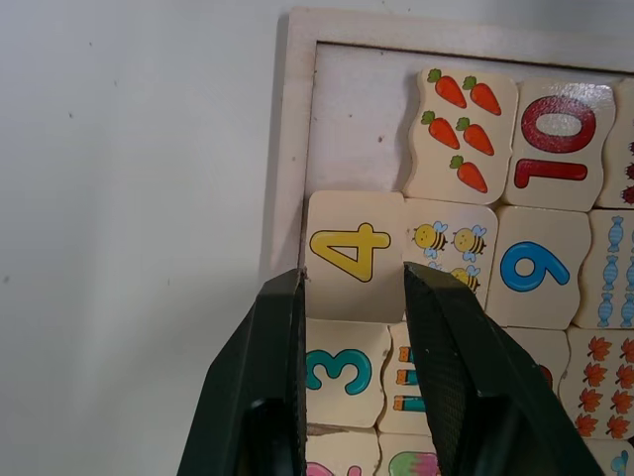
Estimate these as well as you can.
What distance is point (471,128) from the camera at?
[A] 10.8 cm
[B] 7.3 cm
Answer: A
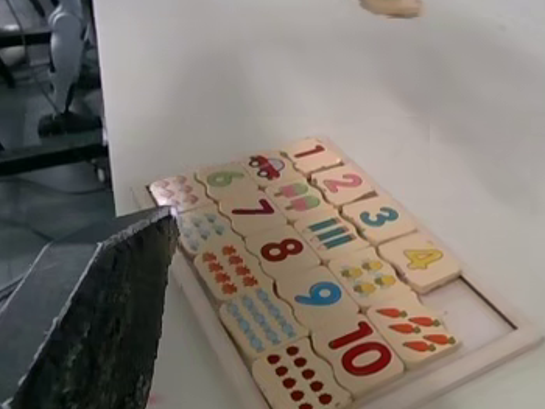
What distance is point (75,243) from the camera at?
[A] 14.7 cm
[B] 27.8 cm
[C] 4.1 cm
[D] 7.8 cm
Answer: D
